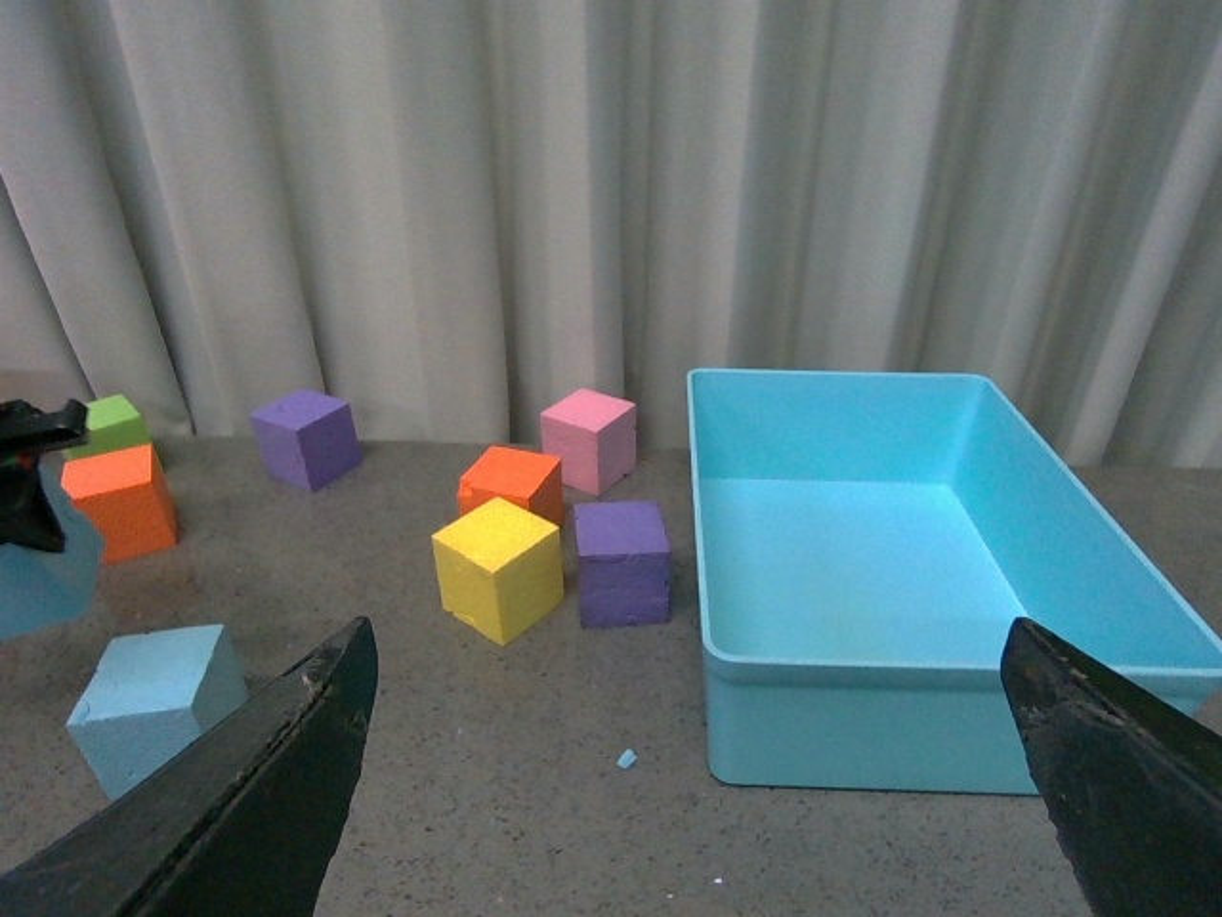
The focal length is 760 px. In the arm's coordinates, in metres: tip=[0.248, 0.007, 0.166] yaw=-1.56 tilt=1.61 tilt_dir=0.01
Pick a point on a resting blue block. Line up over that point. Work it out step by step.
Resting blue block: at (155, 703)
Spot straight below the gripper: below the picture
Error right in the picture ≈ -0.235 m
Error up in the picture ≈ 0.192 m
Picture right, in the arm's axes = (cos(yaw), sin(yaw)) = (cos(-1.56), sin(-1.56)) = (0.011, -1.000)
Picture up, in the arm's axes = (-sin(yaw), cos(yaw)) = (1.000, 0.011)
Move = error right × picture right + error up × picture up = -0.235 × (0.011, -1.000) + 0.192 × (1.000, 0.011) = (0.189, 0.237) m
Target = tip + move = (0.248, 0.007) + (0.189, 0.237) = (0.437, 0.244) m
Length of the move = √(0.189² + 0.237²) = 0.303 m
Lined up before moving (within 0.02 m)? 0.303 ≥ 0.02, so no
